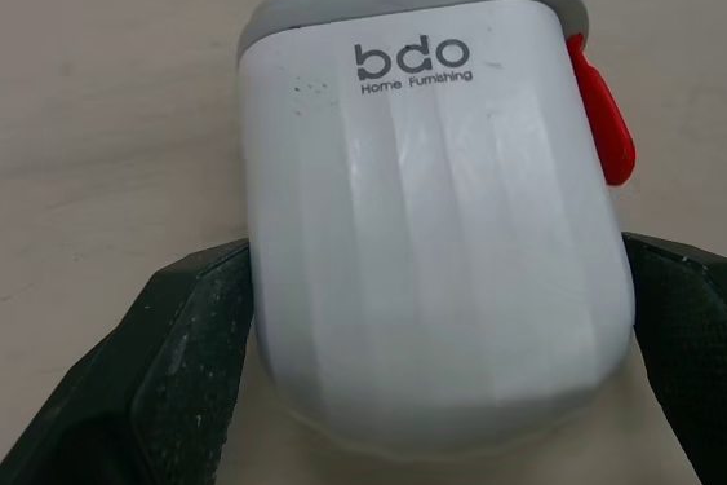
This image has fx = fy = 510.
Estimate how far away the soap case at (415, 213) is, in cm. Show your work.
Actual size ≈ 5.8 cm
Edge pixels: (249, 231), (608, 194)
Size in the image = sqrt((608 - 249)^2 + (231 - 194)^2) = 361 px
Distance = focal length * actual size / size in the image = 510 * 5.8 / 361 = 8.2 cm
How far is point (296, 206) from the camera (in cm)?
7.9
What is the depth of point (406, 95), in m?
0.084
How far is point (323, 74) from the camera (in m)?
0.088
